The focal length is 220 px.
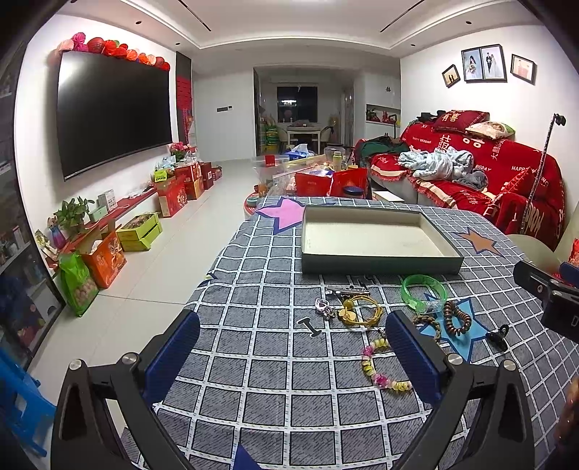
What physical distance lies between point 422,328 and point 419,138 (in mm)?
2971

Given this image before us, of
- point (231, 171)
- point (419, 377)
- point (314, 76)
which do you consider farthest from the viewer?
point (314, 76)

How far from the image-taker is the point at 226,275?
345mm

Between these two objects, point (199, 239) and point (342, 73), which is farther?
point (342, 73)

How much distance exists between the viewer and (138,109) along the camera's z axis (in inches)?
64.63

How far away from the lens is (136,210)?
1.68 metres

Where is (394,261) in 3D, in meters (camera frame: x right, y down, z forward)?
(0.159, 0.022, 0.322)

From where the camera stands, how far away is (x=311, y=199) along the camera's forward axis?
0.64 metres

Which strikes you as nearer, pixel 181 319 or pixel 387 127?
pixel 181 319

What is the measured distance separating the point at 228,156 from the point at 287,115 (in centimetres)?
195.9

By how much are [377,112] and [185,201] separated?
4.29 meters

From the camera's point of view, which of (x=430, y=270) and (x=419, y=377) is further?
(x=430, y=270)

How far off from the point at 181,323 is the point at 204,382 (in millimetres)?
149

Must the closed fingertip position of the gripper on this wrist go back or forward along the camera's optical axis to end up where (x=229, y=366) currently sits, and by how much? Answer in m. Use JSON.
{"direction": "forward", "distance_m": 0.077}

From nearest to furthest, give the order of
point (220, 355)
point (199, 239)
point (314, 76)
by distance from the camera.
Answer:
point (220, 355)
point (199, 239)
point (314, 76)

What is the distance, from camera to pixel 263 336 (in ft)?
0.80

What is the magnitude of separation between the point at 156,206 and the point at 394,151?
302.6 centimetres

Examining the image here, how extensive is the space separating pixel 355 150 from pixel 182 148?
252.0 cm

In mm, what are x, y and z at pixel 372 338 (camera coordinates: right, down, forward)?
(94, 107, 235)

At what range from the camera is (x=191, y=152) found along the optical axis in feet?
8.67

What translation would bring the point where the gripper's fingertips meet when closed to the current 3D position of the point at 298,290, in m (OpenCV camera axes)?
(0.010, 0.026, 0.183)

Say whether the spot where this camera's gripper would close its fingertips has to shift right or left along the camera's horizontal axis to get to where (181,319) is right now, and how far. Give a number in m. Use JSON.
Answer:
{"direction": "left", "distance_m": 0.051}

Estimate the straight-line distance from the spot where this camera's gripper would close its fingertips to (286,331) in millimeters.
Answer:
135

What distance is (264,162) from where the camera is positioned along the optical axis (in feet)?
3.47

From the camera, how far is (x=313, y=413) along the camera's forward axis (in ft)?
0.53

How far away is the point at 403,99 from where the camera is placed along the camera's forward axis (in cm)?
289.6

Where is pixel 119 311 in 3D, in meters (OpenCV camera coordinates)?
(-0.976, 0.361, 0.944)
